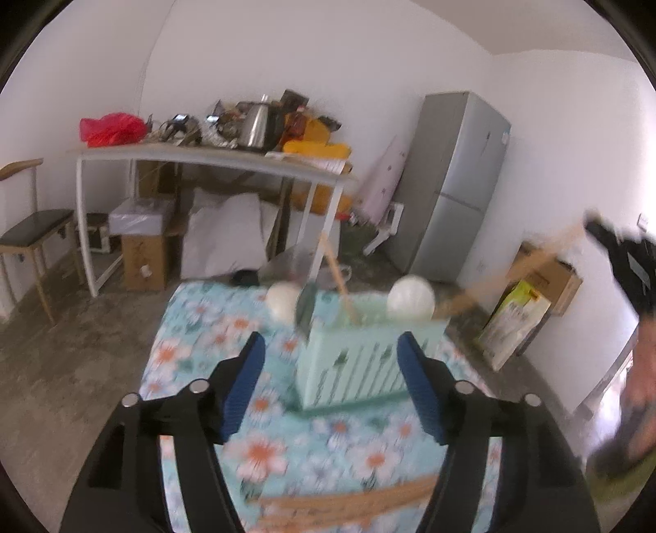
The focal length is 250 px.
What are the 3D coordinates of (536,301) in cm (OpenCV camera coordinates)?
(119.9, 14.5, 108.0)

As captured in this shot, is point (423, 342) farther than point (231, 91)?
No

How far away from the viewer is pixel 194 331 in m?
0.34

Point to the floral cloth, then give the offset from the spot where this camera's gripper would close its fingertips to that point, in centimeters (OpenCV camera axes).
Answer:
[197,340], offset (-19.2, 6.0, 19.7)

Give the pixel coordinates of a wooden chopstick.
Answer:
(336, 272)

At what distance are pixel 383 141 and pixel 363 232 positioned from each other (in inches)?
33.96

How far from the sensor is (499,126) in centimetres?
140.4

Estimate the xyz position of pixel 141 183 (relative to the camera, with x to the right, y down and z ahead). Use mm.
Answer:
(-1191, -589, 1201)

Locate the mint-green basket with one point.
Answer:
[361,360]

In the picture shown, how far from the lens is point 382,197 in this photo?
6.757 ft

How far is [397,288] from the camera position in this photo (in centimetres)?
31.8

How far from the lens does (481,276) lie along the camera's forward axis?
1967mm

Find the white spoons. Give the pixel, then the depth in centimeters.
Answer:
[410, 295], 31.0 centimeters

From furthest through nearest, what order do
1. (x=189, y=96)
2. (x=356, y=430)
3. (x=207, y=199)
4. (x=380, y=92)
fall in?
(x=380, y=92) > (x=189, y=96) > (x=207, y=199) > (x=356, y=430)

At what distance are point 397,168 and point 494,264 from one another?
118.8 centimetres

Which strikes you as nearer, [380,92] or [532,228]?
[532,228]

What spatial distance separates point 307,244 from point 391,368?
1.47 metres

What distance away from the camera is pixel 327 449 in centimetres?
24.2

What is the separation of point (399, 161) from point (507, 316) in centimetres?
153.3

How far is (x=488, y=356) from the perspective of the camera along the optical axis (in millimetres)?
1227

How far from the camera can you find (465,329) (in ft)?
5.03
